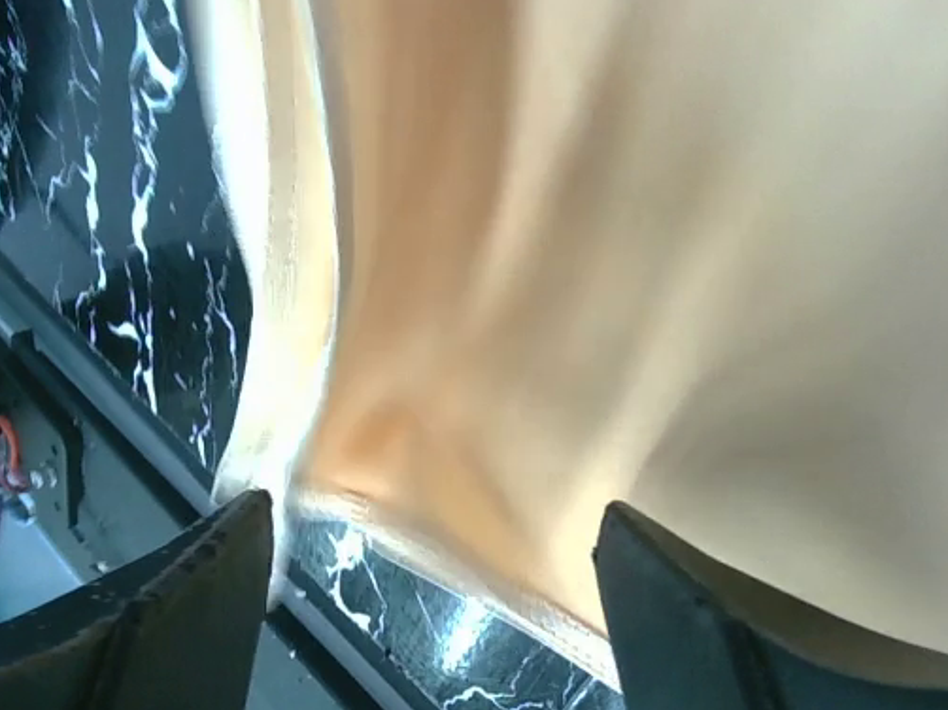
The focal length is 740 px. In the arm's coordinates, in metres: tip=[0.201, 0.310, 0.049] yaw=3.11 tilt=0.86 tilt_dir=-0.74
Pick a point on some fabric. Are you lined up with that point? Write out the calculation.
Fabric: pixel (663, 236)
Spot straight below the gripper: (531, 459)
Error right in the image ≈ 0.029 m
Error up in the image ≈ 0.053 m
Image right, in the arm's axes = (cos(yaw), sin(yaw)) = (cos(3.11), sin(3.11)) = (-1.000, 0.032)
Image up, in the arm's axes = (-sin(yaw), cos(yaw)) = (-0.032, -1.000)
Move = error right × image right + error up × image up = 0.029 × (-1.000, 0.032) + 0.053 × (-0.032, -1.000) = (-0.031, -0.052) m
Goal = tip + move = (0.201, 0.310) + (-0.031, -0.052) = (0.170, 0.258) m
Distance to move = √((-0.031)² + (-0.052)²) = 0.061 m
Lined up (within 0.02 m)? 0.061 ≥ 0.02, so no
